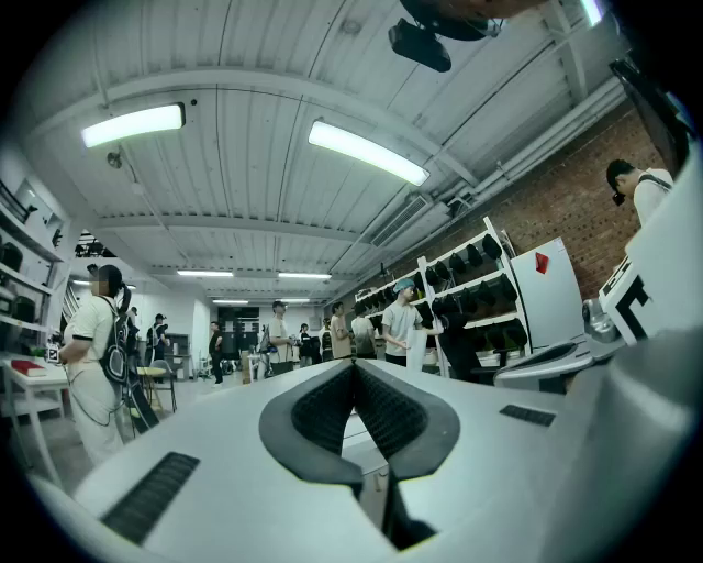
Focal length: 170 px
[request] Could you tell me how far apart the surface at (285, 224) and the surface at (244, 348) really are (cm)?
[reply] 468.1 centimeters
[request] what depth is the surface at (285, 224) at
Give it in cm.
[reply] 264.0 centimeters
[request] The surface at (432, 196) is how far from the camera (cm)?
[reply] 234.2 centimeters
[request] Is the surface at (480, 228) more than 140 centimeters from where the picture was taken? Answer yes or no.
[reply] yes
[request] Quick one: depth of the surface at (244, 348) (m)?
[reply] 4.860 meters
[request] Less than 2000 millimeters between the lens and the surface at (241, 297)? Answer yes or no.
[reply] no
